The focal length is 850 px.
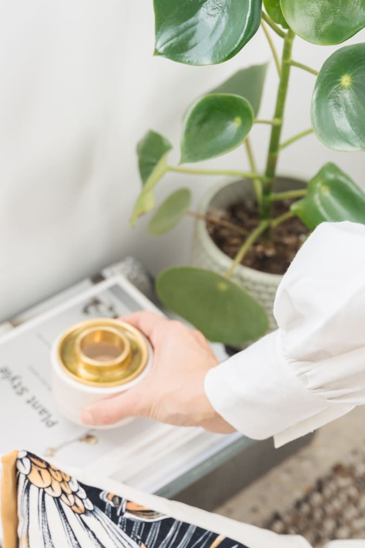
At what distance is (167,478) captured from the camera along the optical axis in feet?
3.44

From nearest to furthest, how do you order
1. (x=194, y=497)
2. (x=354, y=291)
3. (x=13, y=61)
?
(x=354, y=291) → (x=13, y=61) → (x=194, y=497)

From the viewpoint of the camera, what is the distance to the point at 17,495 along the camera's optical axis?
838mm

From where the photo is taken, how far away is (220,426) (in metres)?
0.96

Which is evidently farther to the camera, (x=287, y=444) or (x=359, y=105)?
(x=287, y=444)

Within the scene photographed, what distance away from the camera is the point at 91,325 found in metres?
1.06

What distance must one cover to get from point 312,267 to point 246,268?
0.37 meters

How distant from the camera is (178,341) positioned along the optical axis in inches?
39.9

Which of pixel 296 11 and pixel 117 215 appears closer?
pixel 296 11

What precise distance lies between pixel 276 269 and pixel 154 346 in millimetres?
257

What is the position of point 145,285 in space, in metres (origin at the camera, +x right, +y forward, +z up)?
(-0.06, 1.29, -0.02)

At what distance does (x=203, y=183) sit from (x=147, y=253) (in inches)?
5.7

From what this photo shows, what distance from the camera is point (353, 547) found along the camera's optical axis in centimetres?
89

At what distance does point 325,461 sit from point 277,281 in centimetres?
44

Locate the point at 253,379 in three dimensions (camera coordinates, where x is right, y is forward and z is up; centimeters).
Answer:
(7, 86, -11)

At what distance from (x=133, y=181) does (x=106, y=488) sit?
1.68 ft

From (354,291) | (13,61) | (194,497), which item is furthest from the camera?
(194,497)

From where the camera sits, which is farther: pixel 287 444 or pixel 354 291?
pixel 287 444

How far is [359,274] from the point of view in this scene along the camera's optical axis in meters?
0.76

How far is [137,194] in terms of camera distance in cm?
126

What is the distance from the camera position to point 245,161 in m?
1.40

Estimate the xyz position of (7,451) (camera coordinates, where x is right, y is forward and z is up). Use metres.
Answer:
(-0.21, 1.02, -0.22)

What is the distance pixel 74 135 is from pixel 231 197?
1.07ft
